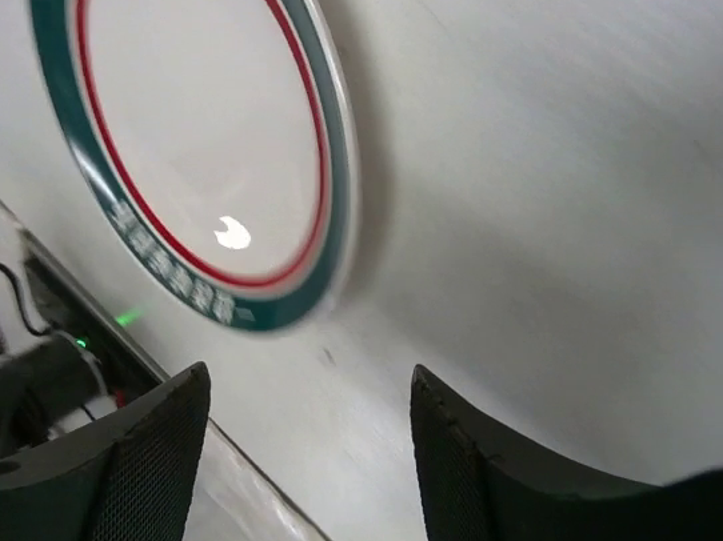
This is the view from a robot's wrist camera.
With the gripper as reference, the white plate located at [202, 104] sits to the left.
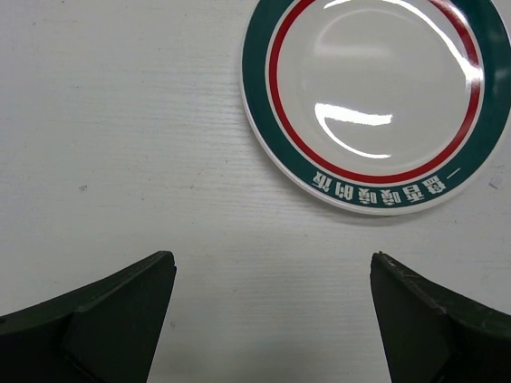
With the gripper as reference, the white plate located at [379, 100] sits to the right.
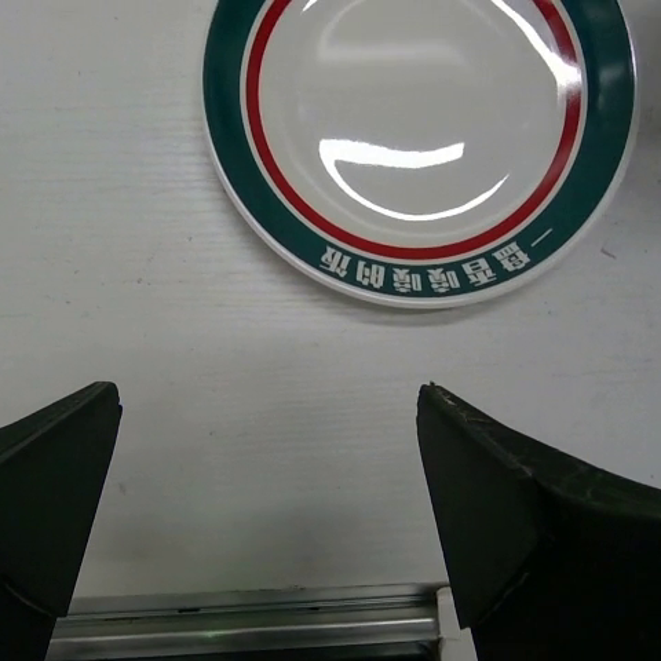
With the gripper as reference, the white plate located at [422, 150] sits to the right.
